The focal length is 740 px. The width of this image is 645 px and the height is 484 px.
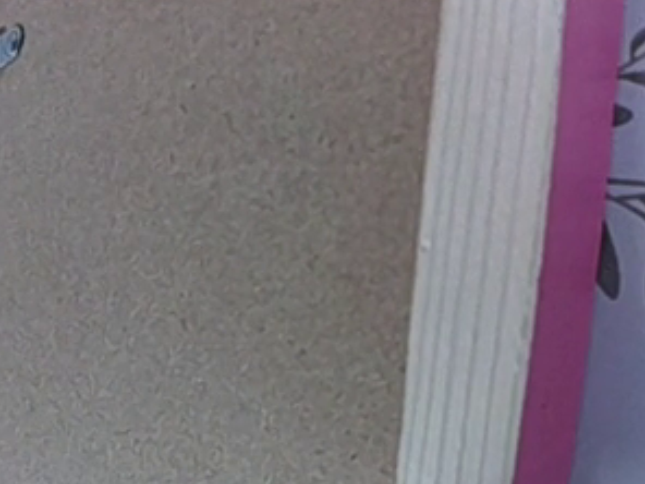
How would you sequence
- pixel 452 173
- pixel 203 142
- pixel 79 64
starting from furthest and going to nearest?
pixel 79 64, pixel 203 142, pixel 452 173

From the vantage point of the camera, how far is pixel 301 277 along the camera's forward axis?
0.337 ft

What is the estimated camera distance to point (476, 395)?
77mm

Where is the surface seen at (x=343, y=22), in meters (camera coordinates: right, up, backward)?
(0.002, 0.030, -0.099)

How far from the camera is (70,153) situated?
0.454 ft

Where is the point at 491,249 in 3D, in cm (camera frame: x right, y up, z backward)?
(1.8, -0.1, -7.6)

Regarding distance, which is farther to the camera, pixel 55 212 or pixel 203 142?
pixel 55 212

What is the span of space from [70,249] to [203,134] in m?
0.042

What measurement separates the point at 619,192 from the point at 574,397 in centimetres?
2.6

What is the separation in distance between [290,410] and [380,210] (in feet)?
0.104

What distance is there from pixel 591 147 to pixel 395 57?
0.028 metres

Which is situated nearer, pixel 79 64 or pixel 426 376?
pixel 426 376

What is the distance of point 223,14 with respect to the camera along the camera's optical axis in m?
0.113

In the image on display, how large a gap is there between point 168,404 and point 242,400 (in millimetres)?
17

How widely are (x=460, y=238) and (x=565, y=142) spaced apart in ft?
0.050

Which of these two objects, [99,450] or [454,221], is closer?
[454,221]

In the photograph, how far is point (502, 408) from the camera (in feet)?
0.247

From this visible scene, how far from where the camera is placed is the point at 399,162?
93mm

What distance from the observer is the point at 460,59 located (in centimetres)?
7.8

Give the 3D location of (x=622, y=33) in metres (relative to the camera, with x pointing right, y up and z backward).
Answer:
(0.036, 0.026, -0.084)

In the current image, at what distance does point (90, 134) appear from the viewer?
0.440 feet

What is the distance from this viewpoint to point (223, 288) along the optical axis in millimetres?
112

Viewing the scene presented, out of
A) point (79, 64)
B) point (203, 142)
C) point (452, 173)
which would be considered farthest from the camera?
point (79, 64)
